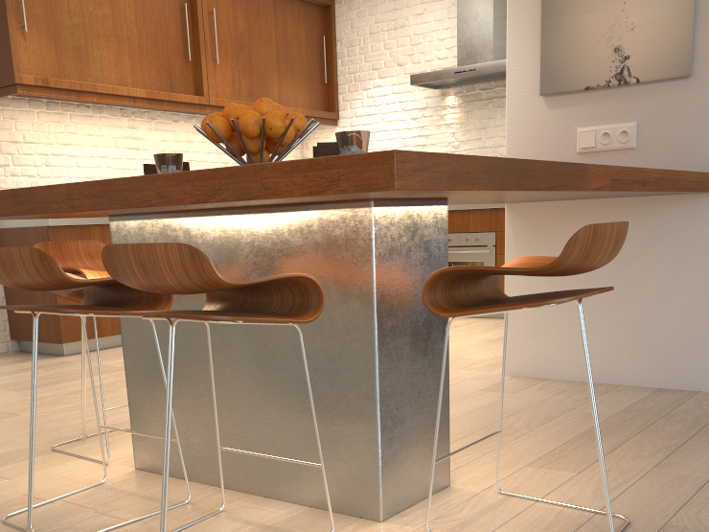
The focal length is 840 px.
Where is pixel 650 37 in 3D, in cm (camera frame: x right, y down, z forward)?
(123, -92, 377)

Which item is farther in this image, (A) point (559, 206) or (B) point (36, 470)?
(A) point (559, 206)

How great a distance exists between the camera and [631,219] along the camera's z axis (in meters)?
3.85

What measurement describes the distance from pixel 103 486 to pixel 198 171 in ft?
4.00

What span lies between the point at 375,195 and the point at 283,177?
0.20m

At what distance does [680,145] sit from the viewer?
12.2 ft

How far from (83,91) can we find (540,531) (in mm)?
4803

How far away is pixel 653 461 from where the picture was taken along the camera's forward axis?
266 centimetres

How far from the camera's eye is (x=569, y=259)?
187 cm

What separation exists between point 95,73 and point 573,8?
11.1 ft

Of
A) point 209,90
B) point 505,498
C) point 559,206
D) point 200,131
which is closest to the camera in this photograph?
point 505,498

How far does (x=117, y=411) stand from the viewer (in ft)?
12.2

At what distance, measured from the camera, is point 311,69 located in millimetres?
7942

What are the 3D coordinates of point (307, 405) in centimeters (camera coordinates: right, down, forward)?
(-13, 38, 230)

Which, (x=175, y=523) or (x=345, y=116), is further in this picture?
(x=345, y=116)

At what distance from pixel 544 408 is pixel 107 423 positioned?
6.08 feet

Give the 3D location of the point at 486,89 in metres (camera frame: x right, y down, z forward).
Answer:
(1.07, -1.40, 7.26)

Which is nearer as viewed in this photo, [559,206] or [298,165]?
[298,165]

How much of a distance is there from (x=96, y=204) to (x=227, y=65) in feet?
16.7

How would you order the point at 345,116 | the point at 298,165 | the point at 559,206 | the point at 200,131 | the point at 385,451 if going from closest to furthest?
the point at 298,165, the point at 385,451, the point at 200,131, the point at 559,206, the point at 345,116

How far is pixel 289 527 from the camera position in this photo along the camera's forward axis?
2155 millimetres

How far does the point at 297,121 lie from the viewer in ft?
8.30

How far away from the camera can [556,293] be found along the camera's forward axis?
6.56 ft
